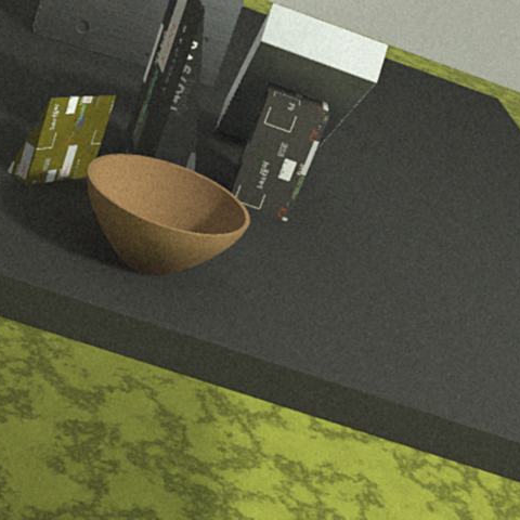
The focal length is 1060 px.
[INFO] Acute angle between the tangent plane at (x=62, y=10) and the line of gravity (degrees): 0
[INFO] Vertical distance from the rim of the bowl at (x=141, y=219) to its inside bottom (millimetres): 44
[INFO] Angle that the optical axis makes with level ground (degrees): 23
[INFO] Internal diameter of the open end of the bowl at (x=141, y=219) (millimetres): 102
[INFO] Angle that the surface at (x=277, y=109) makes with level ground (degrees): 90
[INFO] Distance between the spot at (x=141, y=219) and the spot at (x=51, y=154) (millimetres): 140
